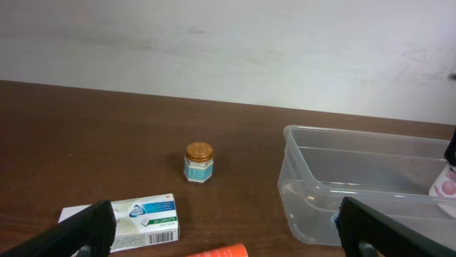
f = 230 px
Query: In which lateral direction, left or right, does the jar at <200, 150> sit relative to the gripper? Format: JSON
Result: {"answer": "left"}
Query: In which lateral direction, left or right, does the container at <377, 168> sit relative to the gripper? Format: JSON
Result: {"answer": "right"}
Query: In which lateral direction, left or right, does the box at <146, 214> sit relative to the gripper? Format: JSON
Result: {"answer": "left"}
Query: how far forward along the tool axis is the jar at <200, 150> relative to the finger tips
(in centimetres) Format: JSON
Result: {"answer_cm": 21.9}
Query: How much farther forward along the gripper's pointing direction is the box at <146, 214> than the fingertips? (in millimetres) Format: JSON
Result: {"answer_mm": 121}
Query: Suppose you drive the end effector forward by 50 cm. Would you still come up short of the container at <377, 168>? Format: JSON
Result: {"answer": false}
